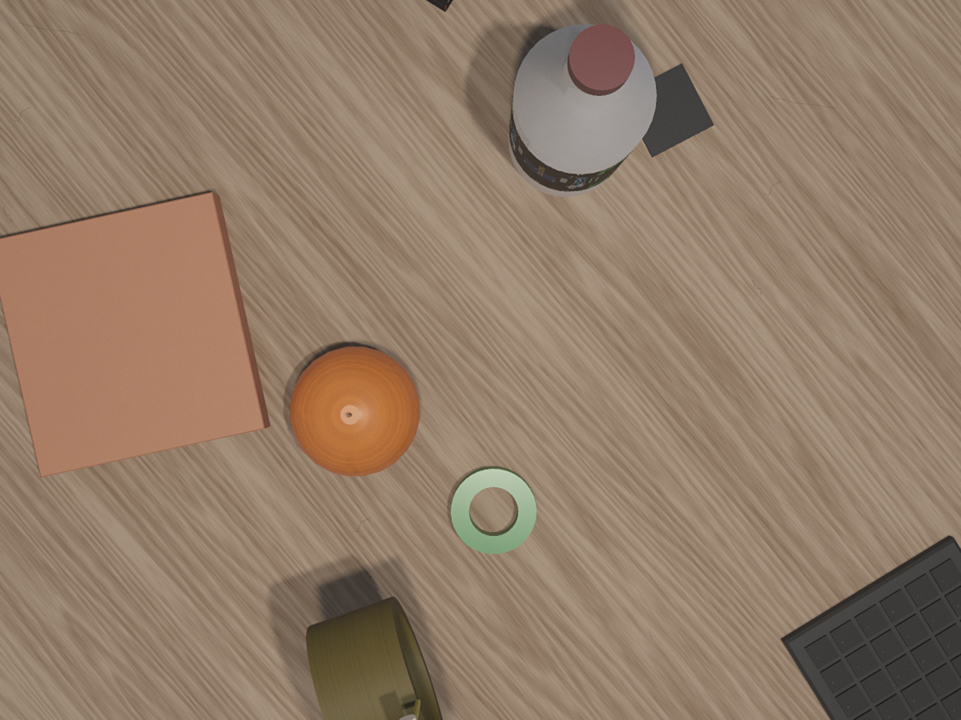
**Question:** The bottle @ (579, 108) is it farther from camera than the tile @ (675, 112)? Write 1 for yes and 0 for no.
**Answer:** 0

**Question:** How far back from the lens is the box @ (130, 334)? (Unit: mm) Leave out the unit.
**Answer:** 963

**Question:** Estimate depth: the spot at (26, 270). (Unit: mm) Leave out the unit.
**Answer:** 962

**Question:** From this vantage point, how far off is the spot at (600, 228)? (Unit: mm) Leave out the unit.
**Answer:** 988

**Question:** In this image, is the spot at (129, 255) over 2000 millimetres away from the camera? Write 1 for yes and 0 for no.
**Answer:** 0

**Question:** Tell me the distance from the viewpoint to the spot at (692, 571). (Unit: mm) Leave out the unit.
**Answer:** 993

